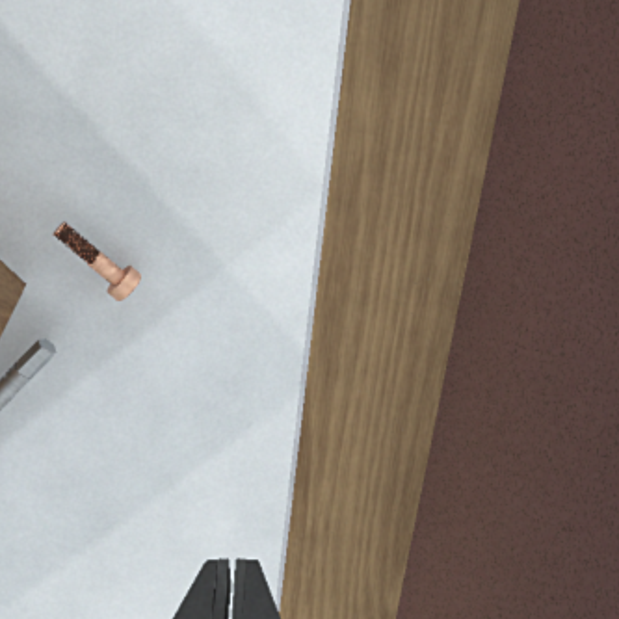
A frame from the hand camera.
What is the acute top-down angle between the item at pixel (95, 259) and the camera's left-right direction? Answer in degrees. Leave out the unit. 48
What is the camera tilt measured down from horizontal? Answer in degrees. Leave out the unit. 63
